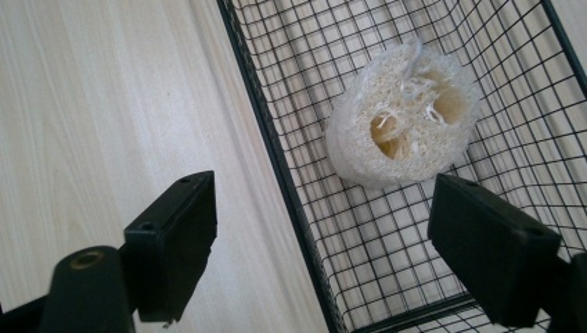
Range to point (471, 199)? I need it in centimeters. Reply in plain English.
The camera is separated from point (471, 199) by 7.8 centimeters.
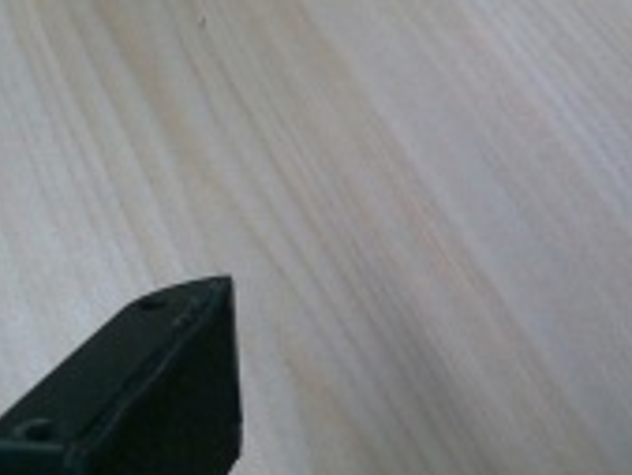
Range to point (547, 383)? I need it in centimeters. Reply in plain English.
The camera is separated from point (547, 383) by 14.2 centimeters.
